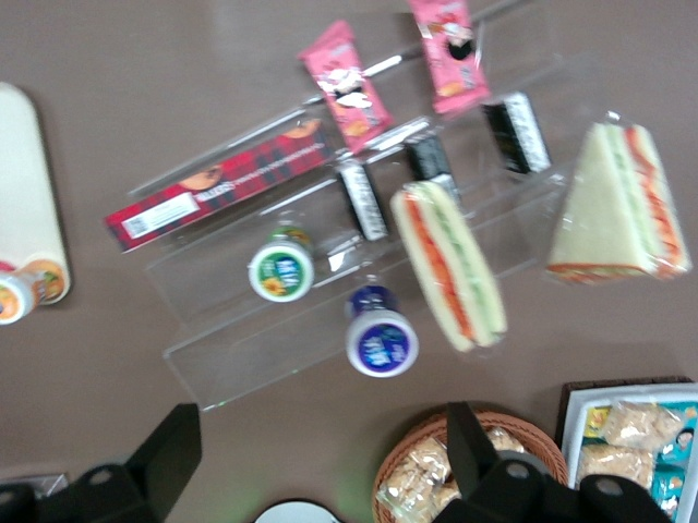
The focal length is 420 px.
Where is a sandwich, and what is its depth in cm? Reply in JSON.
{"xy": [456, 280], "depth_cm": 33.3}
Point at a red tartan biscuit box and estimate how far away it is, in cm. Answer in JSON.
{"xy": [295, 153], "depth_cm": 40.5}
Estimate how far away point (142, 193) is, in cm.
51.3
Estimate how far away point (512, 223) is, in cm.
54.6
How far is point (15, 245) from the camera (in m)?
0.52
